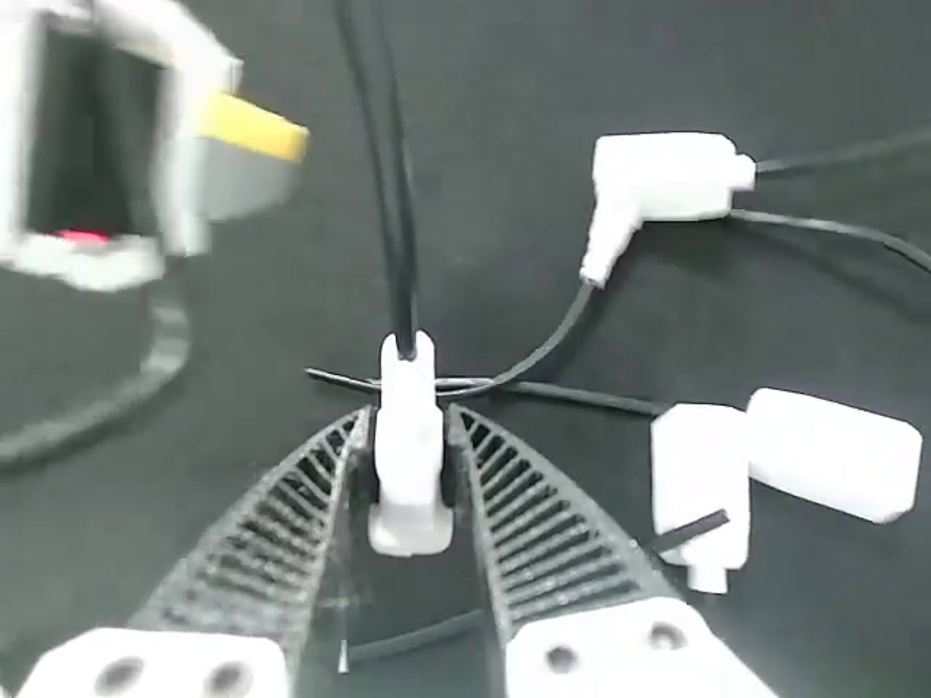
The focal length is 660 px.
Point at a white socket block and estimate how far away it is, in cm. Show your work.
Position in the image: (838, 457)
Endpoints: (818, 501), (844, 406)
Size in pixels = sqrt((844 - 818)^2 + (501 - 406)^2) = 98 px
True size: about 3.2 cm
Depth = focal length * true size / size in pixels = 660 * 3.2 / 98 = 21.6 cm
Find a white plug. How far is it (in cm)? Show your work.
Position in the image: (409, 522)
Endpoints: (374, 444), (442, 444)
Size in pixels = 442 - 374 = 68 px
True size: about 1.3 cm
Depth = focal length * true size / size in pixels = 660 * 1.3 / 68 = 12.6 cm
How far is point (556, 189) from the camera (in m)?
0.286
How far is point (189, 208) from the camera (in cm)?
12.7
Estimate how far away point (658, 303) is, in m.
0.259
